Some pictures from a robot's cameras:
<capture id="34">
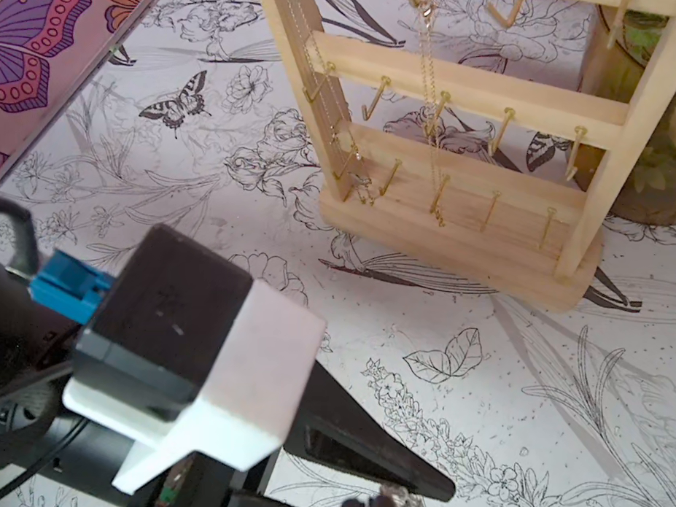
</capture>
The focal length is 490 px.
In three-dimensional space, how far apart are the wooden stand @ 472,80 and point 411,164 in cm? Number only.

10.5

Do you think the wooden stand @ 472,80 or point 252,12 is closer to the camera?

wooden stand @ 472,80

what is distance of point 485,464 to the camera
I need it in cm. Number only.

37.2

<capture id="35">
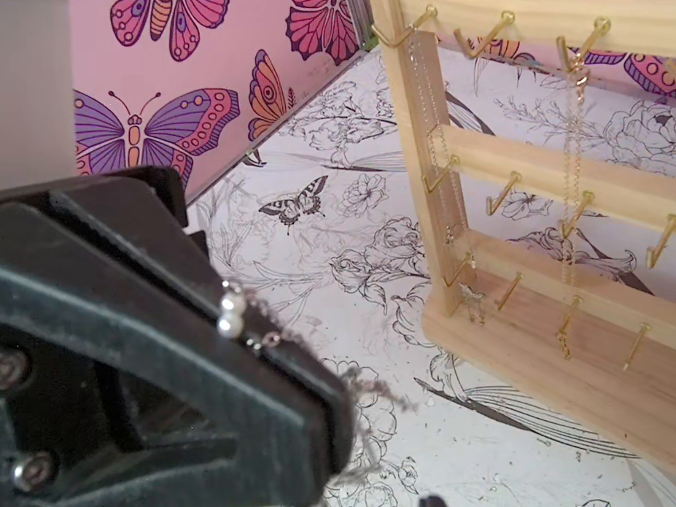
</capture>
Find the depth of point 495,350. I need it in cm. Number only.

38.2

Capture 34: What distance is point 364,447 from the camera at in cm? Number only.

17.5

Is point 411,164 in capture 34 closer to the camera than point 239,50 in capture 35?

yep

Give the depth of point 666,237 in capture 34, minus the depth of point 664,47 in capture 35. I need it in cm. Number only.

22.5

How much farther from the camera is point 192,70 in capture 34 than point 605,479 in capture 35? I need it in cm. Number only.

27.5

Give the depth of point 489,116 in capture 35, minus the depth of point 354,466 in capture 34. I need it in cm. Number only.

39.3

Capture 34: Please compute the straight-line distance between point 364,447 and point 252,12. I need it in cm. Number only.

56.0

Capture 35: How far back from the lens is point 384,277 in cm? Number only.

47.8

